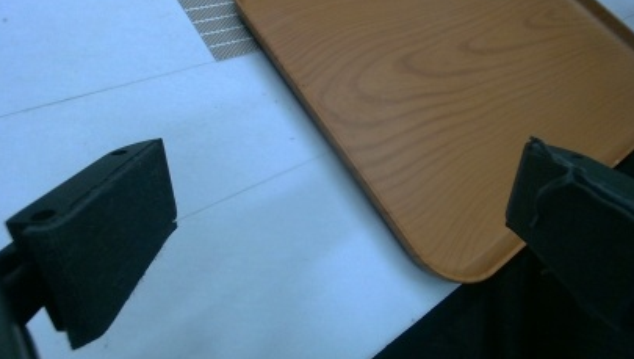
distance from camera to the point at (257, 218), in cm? 18.1 cm.
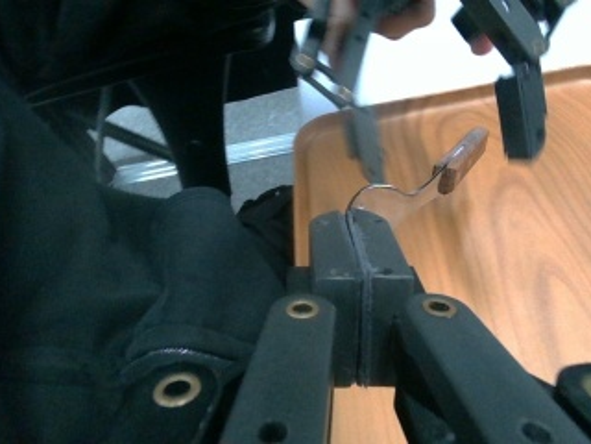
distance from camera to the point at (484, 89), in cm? 32.0 cm.
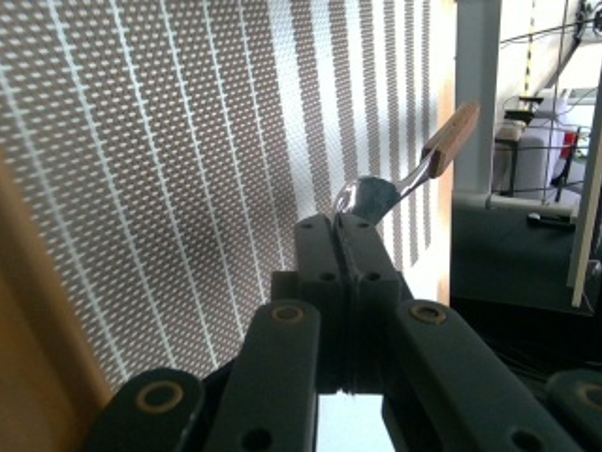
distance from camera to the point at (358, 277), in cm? 8.2 cm.
